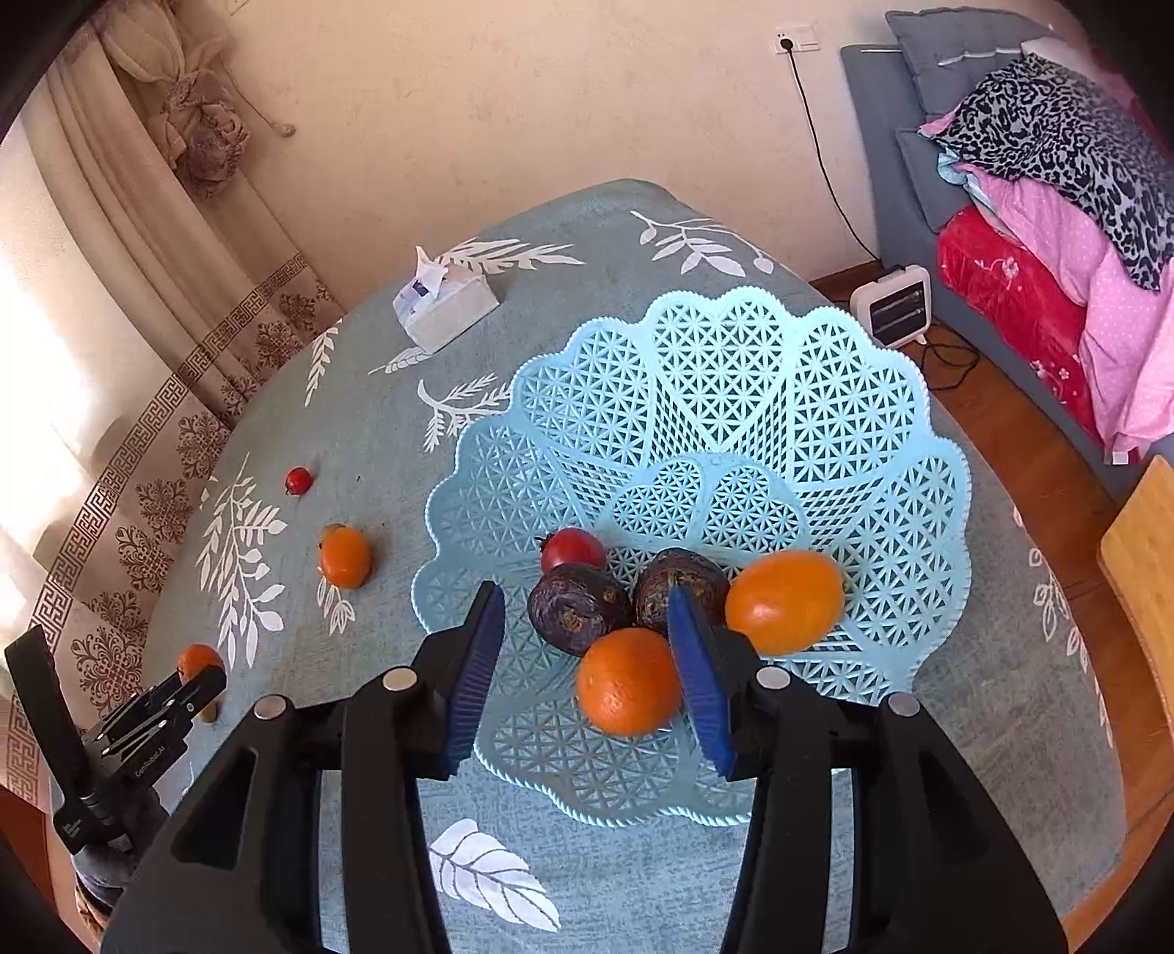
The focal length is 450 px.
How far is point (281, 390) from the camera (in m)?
0.589
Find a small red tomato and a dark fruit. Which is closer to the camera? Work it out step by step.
Small red tomato: pixel (569, 544), depth ≈ 19.4 cm
Dark fruit: pixel (577, 604), depth ≈ 16.9 cm
Compare the depths: 16.9 < 19.4
Answer: dark fruit
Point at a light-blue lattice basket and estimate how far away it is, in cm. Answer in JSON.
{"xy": [731, 428], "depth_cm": 21.3}
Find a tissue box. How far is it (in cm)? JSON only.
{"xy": [462, 299], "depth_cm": 41.0}
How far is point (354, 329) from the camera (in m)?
0.565
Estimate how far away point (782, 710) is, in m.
0.066
